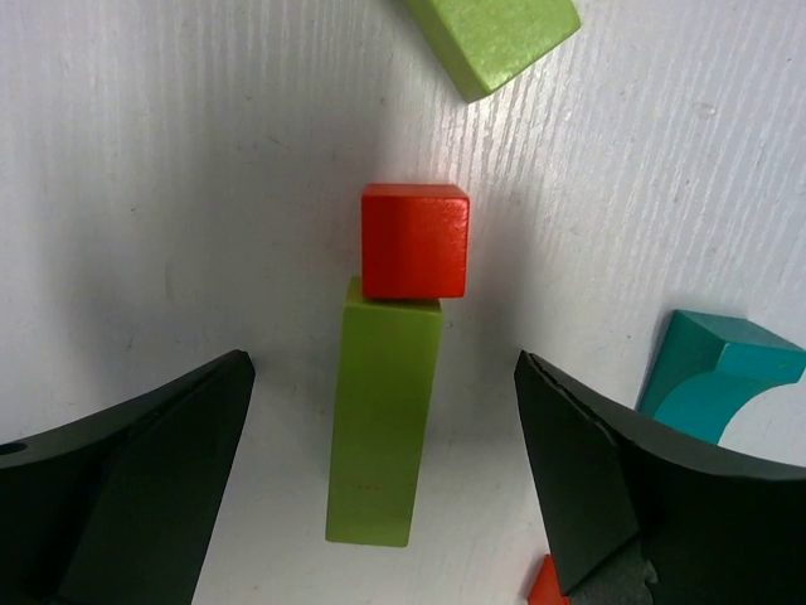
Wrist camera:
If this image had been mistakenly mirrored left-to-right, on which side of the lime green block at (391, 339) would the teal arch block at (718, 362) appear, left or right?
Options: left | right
left
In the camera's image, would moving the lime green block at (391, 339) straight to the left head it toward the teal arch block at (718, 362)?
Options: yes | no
no
